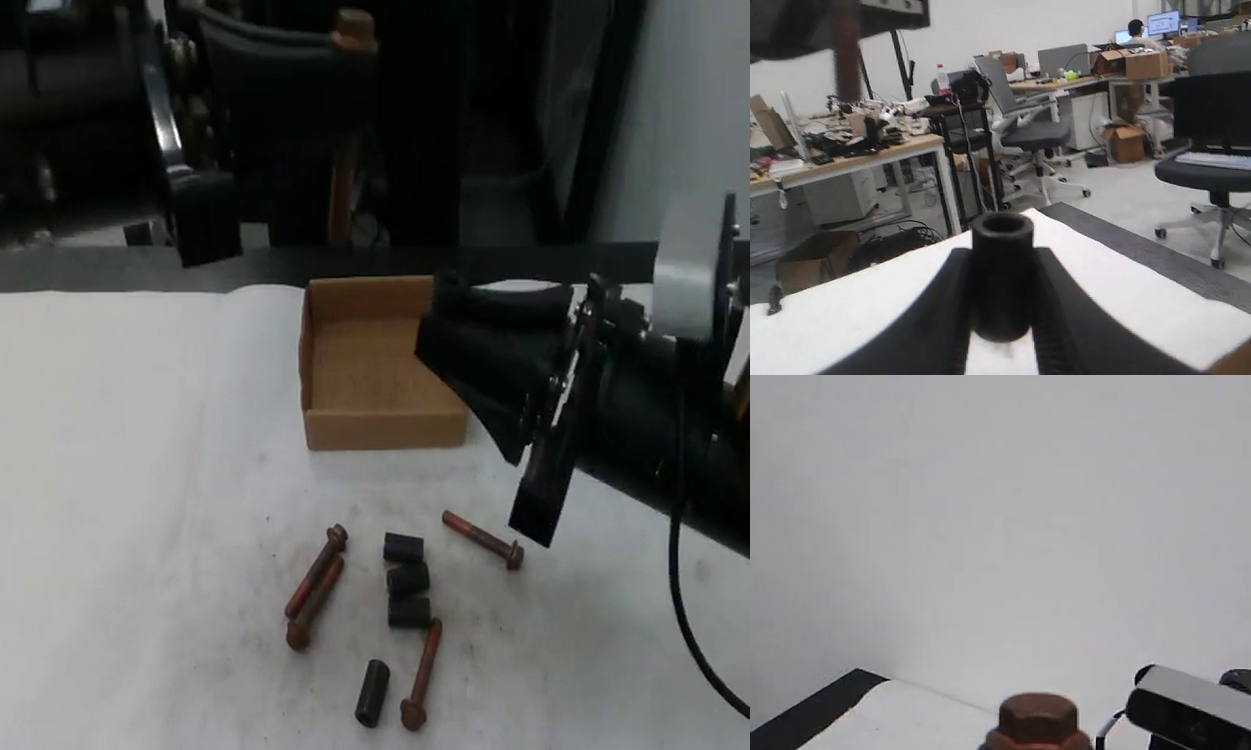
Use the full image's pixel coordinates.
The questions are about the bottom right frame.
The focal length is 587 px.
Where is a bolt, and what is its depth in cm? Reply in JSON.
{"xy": [1038, 726], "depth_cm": 10.7}
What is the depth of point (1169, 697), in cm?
24.3
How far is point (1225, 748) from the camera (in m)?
0.23
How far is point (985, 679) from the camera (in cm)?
78.7
